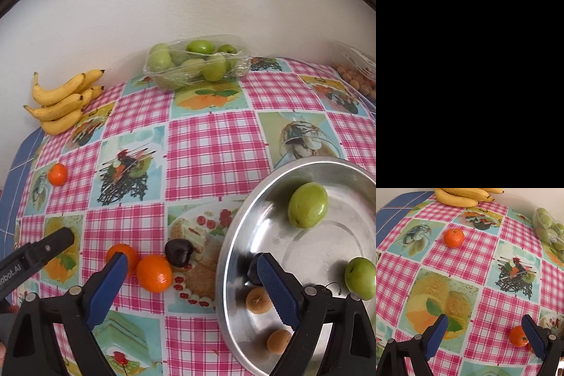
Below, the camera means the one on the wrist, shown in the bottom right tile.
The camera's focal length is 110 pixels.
Query: whats closer to the camera point column 506, row 322 or point column 520, row 243
Result: Looks like point column 506, row 322.
Query: Pick the nearer of point column 542, row 330 and point column 469, row 271.
Result: Pretty sure it's point column 542, row 330.
Query: Does point column 488, row 355 appear closer to the camera than the lone tangerine at column 453, row 238 in this picture? Write 1 for yes and 0 for no.
Result: 1
Query: From this vantage point, how far off is point column 530, row 216?
Result: 29.6 cm, roughly.
Query: Now find how far point column 469, row 271 is from the lone tangerine at column 453, row 238.
Result: Estimated: 6.6 cm.
Query: From point column 520, row 243, how far is point column 489, row 275?
Result: ~12.5 cm
Query: Let me know the depth of point column 489, row 275.
Result: I'd say 18.8 cm.
